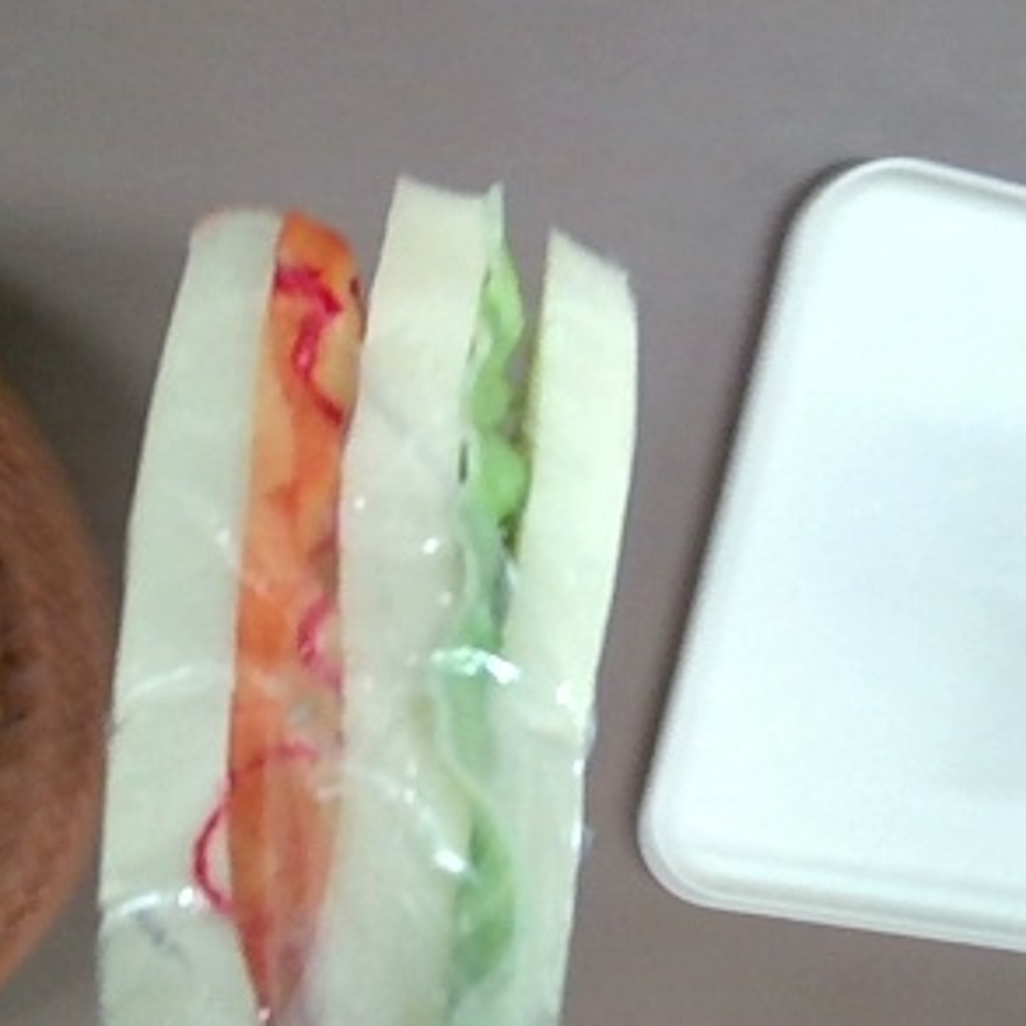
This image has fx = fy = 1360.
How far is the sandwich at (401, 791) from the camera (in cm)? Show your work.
True size ≈ 4.1 cm
Endpoints: (110, 753), (582, 815)
Size in the image = sqrt((582 - 110)^2 + (815 - 753)^2) = 476 px
Distance = focal length * true size / size in the image = 1360 * 4.1 / 476 = 11.7 cm
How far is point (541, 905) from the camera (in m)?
0.12
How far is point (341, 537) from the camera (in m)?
0.12
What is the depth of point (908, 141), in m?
0.43
